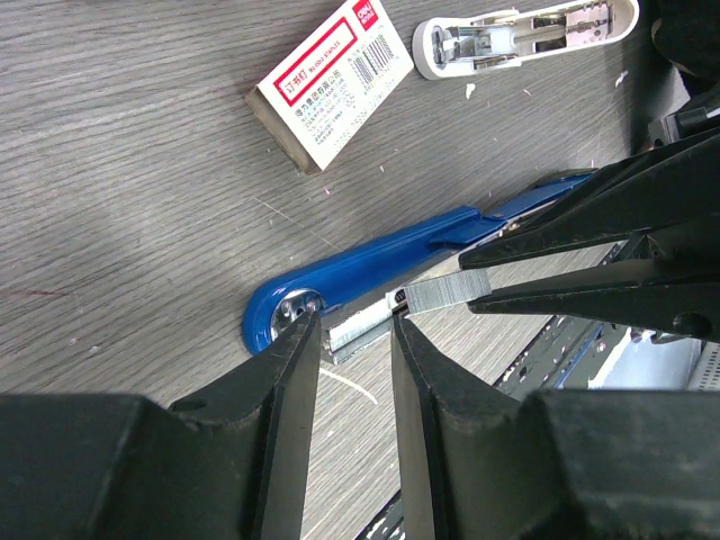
distance from the surface at (566, 227) to the surface at (636, 383) is roughly 49.9 centimetres
distance from the surface at (684, 429) to the surface at (446, 77) is roughly 21.7 centimetres
distance from the surface at (379, 395) to the surface at (468, 29) is roughly 19.1 centimetres
Depth comparison of the surface at (636, 383) and the surface at (566, 227): the farther is the surface at (636, 383).
